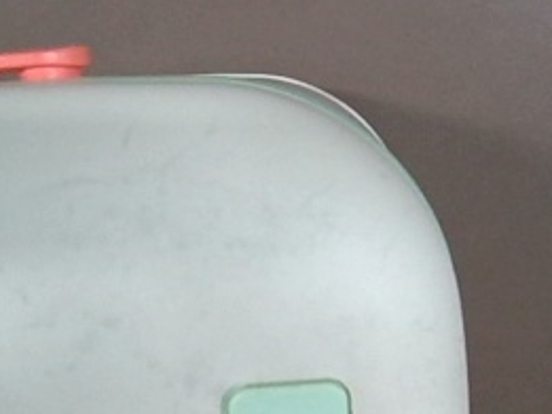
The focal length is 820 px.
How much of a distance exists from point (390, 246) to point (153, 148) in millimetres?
49

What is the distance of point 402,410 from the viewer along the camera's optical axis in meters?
0.163

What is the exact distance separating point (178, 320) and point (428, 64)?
199 millimetres

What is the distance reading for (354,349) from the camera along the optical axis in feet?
0.521

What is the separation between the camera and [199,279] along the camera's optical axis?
0.515ft

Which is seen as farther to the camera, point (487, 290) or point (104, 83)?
point (487, 290)

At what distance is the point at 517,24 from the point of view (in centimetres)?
31.7

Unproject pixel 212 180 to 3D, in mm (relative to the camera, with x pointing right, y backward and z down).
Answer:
(-12, -156, -5)

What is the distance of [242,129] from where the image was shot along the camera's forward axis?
0.159 m

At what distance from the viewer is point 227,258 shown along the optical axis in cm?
15.6

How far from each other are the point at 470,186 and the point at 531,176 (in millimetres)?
25

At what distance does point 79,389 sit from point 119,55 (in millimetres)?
197

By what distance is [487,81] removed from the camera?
322mm

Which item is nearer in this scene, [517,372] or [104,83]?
[104,83]

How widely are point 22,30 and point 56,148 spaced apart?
19.3 centimetres

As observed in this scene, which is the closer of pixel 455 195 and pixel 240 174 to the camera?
pixel 240 174

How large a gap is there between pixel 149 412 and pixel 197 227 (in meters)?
0.039

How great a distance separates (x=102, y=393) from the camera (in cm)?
16.1

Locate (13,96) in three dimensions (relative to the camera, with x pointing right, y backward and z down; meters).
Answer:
(-0.051, -0.167, -0.022)

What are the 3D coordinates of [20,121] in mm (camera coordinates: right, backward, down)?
(-49, -162, -16)

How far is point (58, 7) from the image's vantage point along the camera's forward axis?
1.085 feet
